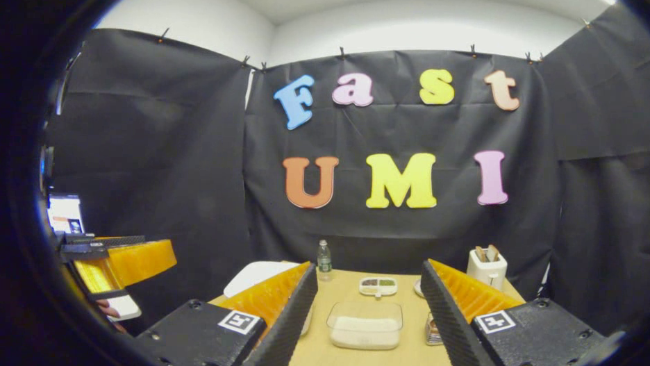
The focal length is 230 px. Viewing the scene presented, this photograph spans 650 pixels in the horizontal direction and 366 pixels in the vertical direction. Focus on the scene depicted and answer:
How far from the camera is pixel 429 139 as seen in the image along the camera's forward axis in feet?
3.45

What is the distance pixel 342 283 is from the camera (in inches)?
35.78

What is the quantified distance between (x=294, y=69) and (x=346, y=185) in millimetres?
917

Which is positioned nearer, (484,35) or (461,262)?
(461,262)

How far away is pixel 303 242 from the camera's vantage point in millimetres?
1216

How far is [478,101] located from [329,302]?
1.36 m

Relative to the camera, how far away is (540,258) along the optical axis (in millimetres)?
725

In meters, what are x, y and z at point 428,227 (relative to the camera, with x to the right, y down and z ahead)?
(0.509, 0.258, 1.006)

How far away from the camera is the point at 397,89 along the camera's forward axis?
3.646ft

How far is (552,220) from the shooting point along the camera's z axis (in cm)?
71.6

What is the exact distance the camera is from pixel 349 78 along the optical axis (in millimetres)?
1183

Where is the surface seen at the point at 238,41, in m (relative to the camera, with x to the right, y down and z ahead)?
(-0.873, -1.414, 1.516)

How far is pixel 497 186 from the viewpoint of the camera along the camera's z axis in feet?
2.90

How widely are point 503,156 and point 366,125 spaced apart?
30.75 inches

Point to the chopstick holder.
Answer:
(434, 332)

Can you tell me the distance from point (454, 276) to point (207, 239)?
1.31m

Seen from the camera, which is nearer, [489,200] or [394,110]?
[489,200]
